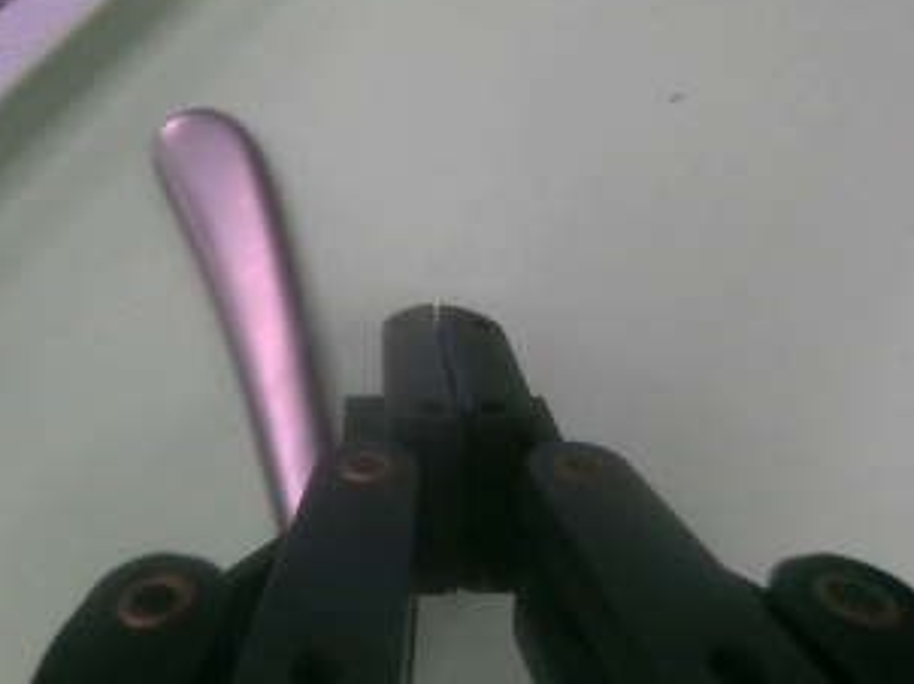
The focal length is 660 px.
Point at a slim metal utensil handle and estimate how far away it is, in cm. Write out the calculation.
Pixel: (210, 164)
Opposite edges: (222, 321), (296, 295)
Apparent size = √((296 - 222)² + (321 - 295)²) = 78 px
Physical size ≈ 1.4 cm
Distance = focal length × physical size / apparent size = 660 × 1.4 / 78 = 11.8 cm
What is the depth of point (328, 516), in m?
0.06
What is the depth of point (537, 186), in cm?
12.5
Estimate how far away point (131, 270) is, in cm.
11.5
